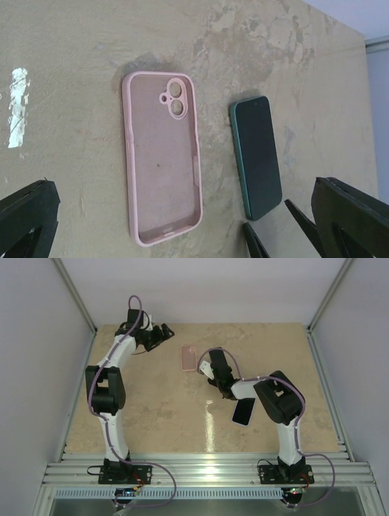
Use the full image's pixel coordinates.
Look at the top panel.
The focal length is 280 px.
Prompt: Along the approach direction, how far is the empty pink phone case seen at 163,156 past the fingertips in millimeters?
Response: 144

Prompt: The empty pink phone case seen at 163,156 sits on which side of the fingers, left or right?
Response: left

